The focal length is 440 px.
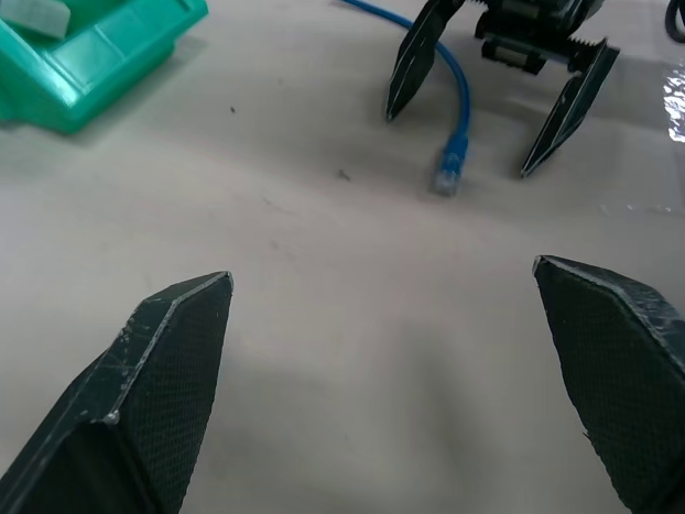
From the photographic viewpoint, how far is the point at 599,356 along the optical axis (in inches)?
2.93

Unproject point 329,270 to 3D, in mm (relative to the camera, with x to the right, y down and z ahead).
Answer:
(-5, 5, 161)

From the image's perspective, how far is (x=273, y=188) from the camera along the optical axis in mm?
188

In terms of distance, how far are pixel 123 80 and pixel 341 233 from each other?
0.143 meters

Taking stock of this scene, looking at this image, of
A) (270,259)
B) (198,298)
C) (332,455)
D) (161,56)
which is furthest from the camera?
(161,56)

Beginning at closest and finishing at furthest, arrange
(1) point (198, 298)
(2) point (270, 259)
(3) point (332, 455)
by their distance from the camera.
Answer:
(1) point (198, 298) → (3) point (332, 455) → (2) point (270, 259)

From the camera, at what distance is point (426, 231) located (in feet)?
0.567

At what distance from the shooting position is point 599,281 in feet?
0.254

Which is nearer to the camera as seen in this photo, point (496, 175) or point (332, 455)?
point (332, 455)

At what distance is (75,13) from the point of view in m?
0.247

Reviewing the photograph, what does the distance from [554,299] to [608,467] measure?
3.4 centimetres

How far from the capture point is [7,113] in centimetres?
22.1

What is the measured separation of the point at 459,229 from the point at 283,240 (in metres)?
0.070

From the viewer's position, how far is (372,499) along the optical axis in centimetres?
11.3

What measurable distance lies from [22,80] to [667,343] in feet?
0.831

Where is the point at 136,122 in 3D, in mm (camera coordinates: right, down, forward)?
(-106, -69, 223)

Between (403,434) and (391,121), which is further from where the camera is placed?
(391,121)

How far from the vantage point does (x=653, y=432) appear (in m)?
0.061

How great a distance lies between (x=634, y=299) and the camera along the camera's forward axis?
0.070 m

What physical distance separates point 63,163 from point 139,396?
0.626ft

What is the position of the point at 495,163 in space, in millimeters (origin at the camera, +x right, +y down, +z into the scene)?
(69, -43, 197)

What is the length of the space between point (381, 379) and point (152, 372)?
0.084 meters
